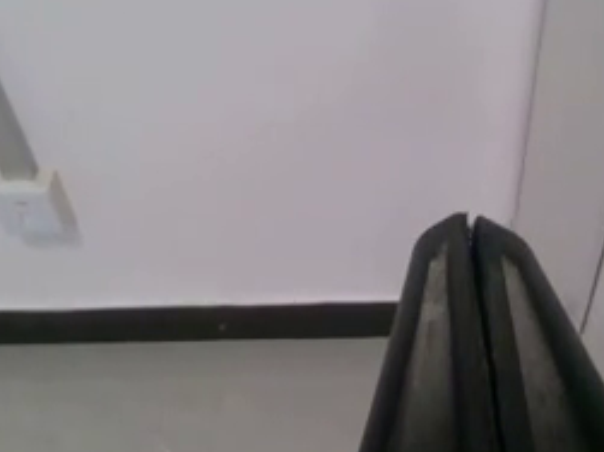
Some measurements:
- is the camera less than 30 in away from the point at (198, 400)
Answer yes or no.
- No
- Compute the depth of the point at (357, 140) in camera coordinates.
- Approximately 961 mm
